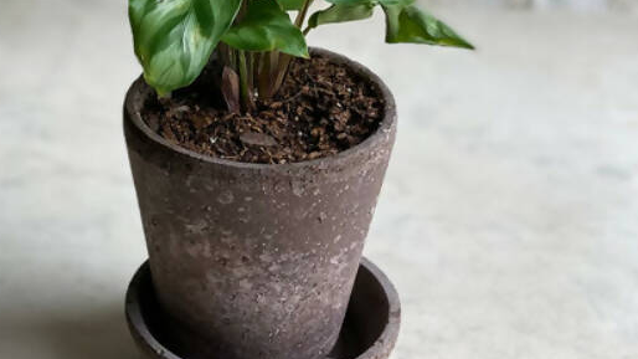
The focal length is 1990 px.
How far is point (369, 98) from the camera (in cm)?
83.3
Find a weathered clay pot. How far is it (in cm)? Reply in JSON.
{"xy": [256, 244], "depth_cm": 79.1}
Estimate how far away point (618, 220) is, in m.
1.033
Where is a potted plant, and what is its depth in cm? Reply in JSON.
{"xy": [250, 78], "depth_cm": 82.3}
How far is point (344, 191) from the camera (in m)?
0.791
